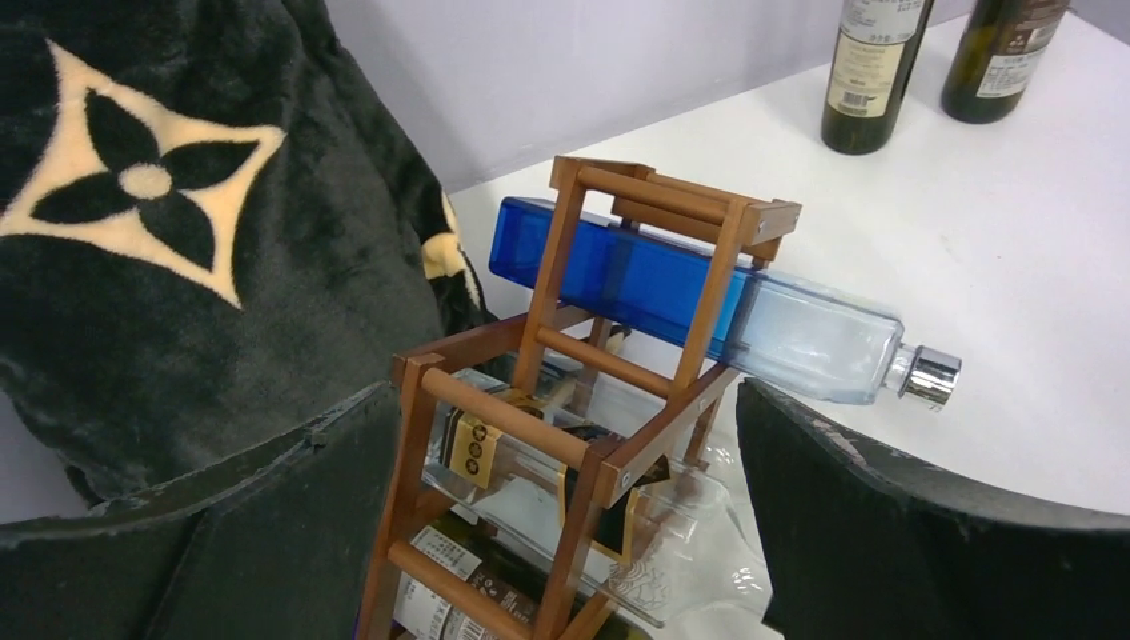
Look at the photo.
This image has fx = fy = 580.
1. If the two were slid sideways, each keeping its distance from the camera, until they overlapped in the picture, which of the label at pixel (x=865, y=66) or the green bottle at pixel (x=480, y=560) would be partly hidden?
the label
2. With zero at the image's left edge, would a horizontal ruler reading at the green bottle at pixel (x=480, y=560) exceed one at the label at pixel (x=865, y=66)?
no
3. To bring the label at pixel (x=865, y=66) horizontally closer to the green bottle at pixel (x=480, y=560), is moving it leftward in the image the wrong way?
no
4. Suppose the label at pixel (x=865, y=66) and the green bottle at pixel (x=480, y=560) were shifted, keeping their distances from the camera, so it looked straight through both. Which would be at the back, the label at pixel (x=865, y=66) or the green bottle at pixel (x=480, y=560)?
the label
